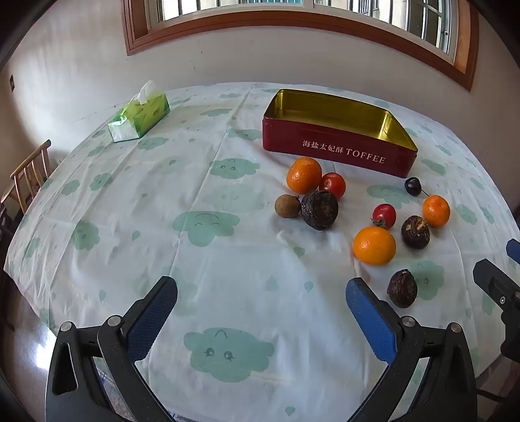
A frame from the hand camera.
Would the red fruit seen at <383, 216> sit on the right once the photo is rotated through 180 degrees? no
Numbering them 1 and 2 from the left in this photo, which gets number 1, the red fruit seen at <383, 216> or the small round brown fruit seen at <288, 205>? the small round brown fruit
